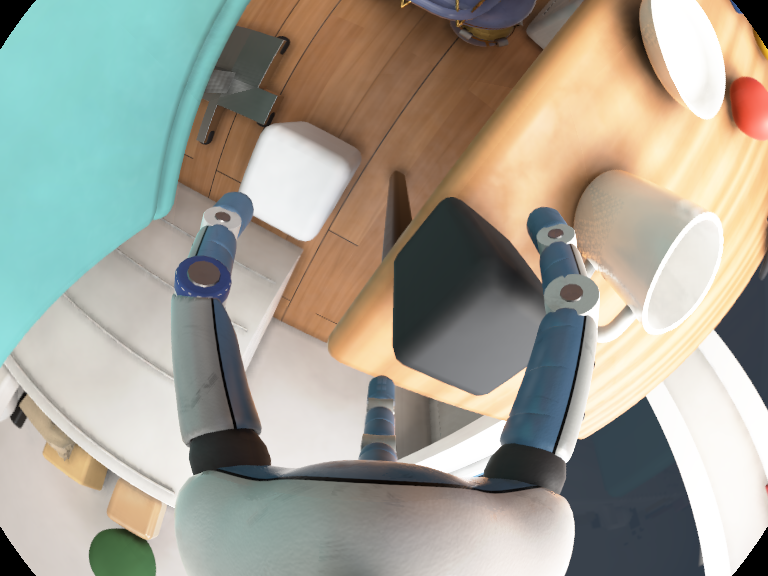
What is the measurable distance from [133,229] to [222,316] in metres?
0.471

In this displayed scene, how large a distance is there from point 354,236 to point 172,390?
0.785 m

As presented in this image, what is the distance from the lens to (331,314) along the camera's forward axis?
1230 mm

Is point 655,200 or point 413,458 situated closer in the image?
point 655,200

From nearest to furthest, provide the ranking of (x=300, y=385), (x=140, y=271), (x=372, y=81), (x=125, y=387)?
(x=125, y=387) → (x=140, y=271) → (x=372, y=81) → (x=300, y=385)

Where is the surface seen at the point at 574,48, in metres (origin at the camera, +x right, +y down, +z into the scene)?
(0.124, -0.155, 0.095)

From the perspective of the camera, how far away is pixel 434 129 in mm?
769

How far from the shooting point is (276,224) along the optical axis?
2.195 feet

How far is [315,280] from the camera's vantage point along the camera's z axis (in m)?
1.125

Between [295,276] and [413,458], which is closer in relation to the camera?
[413,458]

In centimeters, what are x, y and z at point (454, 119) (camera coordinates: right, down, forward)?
(22.8, -54.4, 74.4)

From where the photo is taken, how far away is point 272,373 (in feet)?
3.417

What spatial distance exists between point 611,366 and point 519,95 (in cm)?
34.5

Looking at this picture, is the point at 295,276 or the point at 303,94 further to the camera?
the point at 295,276

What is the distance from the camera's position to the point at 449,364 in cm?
11.2

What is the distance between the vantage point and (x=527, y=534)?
2.4 centimetres

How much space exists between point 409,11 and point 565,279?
0.973 m

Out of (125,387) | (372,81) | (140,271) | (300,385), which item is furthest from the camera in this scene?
(300,385)

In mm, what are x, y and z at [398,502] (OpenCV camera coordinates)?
(2, 24, 23)

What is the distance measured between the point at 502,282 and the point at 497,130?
4.54 inches

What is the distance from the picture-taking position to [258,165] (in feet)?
1.880

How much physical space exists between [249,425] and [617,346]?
37.4 cm

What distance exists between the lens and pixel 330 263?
107.5cm
